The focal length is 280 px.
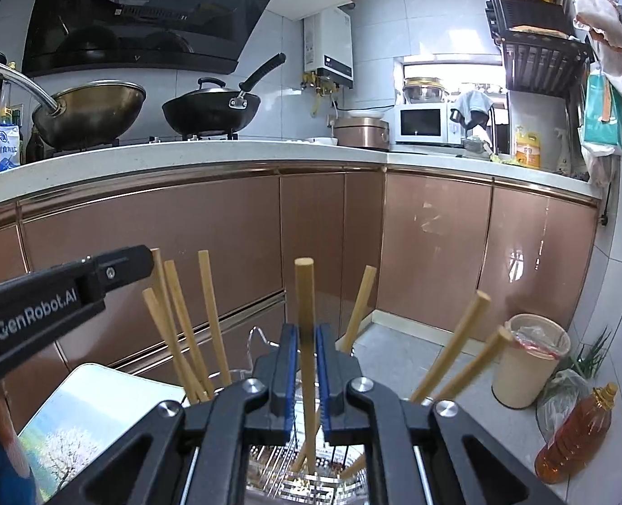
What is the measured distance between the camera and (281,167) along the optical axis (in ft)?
2.136

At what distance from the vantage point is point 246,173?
575 millimetres

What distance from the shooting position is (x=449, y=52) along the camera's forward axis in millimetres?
1173

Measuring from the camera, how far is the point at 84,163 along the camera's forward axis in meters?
0.306

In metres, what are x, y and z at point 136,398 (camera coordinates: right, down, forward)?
(-0.250, 0.210, 0.301)

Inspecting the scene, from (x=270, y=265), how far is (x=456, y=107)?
1.111 metres

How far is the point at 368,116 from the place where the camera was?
1358 millimetres

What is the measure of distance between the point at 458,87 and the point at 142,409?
1959 mm

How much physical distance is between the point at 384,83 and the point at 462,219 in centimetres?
108.1

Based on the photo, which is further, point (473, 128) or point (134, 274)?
point (473, 128)

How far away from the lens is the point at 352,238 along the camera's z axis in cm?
98.5

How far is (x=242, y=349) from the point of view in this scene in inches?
26.07

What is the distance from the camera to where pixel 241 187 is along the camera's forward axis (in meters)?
0.570

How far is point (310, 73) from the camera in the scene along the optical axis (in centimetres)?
132.8

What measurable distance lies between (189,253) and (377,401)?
1.664 ft

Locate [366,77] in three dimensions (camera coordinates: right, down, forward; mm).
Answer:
(361, -1123, 1509)

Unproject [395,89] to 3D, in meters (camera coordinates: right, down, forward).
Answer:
(0.523, -1.004, 1.445)

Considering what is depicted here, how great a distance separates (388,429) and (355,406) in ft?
0.053

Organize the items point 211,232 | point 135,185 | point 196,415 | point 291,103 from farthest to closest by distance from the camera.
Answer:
point 291,103
point 211,232
point 135,185
point 196,415

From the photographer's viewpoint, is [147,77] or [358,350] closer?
[147,77]

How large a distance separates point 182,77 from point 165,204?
0.789m

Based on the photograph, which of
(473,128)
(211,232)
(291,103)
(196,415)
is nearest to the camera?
(196,415)

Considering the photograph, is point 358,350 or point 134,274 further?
point 358,350
